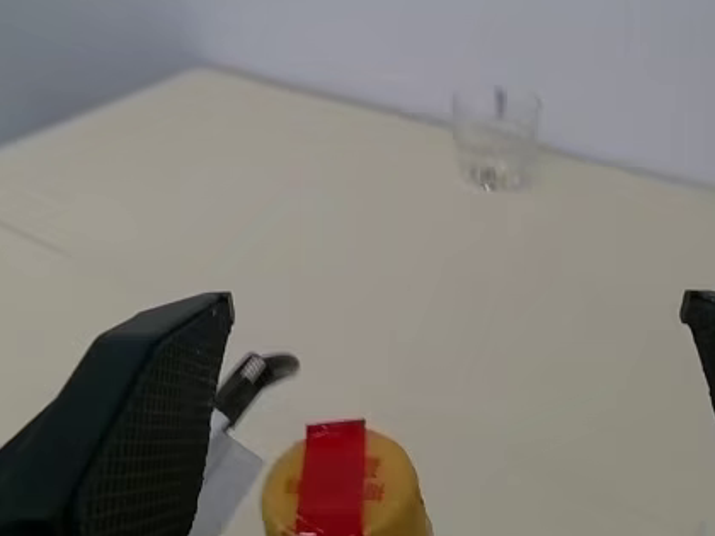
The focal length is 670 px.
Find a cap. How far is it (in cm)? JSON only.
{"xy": [349, 509], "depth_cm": 10.9}
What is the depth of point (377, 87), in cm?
80.4
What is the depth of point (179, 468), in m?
0.081
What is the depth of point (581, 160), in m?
0.705
